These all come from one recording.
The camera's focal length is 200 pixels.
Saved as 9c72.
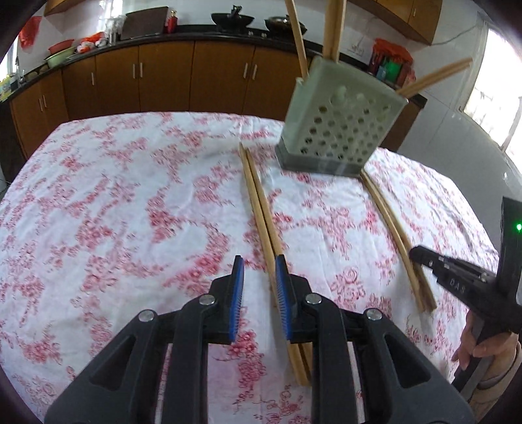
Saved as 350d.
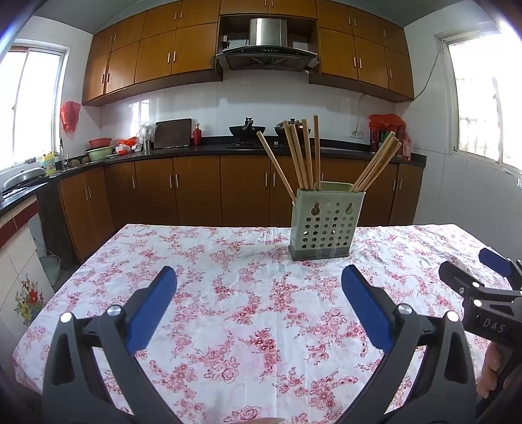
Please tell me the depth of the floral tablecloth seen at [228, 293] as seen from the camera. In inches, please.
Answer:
~11.4 in
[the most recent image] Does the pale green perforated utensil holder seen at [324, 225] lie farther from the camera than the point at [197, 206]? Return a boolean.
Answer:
false
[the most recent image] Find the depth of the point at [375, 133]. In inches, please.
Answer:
~69.5 in
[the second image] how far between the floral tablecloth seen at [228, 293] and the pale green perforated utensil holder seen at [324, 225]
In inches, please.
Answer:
~8.2 in
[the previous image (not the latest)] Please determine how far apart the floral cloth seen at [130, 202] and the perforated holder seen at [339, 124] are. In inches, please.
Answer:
~9.3 in
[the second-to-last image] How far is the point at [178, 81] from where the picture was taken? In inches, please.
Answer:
~40.3 in
